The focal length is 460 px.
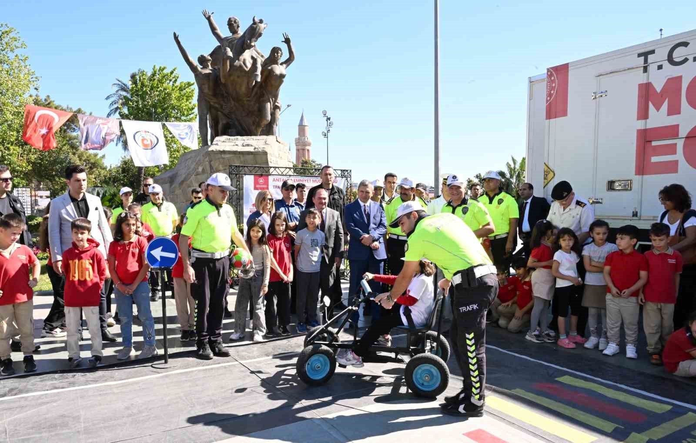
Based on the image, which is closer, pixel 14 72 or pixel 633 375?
pixel 633 375

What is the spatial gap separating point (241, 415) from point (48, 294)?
6820mm

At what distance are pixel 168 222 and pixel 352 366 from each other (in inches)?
178

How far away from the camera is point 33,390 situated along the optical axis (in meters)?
4.18

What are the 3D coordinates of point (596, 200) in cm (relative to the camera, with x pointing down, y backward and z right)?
(-31, -667, 364)

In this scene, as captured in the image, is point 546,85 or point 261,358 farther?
point 546,85

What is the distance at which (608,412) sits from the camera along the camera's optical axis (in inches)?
148

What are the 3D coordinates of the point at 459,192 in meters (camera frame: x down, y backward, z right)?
(-0.40, -6.21, 1.52)

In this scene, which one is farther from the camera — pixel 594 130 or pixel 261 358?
pixel 594 130

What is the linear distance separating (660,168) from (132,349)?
6.96 m

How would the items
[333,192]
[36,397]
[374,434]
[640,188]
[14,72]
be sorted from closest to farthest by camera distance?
[374,434] < [36,397] < [640,188] < [333,192] < [14,72]

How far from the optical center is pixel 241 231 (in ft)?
32.7

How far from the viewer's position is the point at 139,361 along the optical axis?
4.95 m

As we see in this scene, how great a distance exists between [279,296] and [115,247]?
206 centimetres

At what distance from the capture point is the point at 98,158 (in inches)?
2052

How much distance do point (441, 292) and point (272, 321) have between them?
2.55m

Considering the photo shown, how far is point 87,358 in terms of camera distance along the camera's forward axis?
4961mm

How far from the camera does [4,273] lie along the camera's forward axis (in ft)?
14.8

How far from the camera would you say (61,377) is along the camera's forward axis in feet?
14.7

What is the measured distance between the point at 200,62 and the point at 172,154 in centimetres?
2407

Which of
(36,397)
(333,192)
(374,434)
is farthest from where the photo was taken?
(333,192)

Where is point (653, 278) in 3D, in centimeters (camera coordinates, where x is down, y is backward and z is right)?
(63, -507, 340)

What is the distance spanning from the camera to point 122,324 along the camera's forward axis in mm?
5027
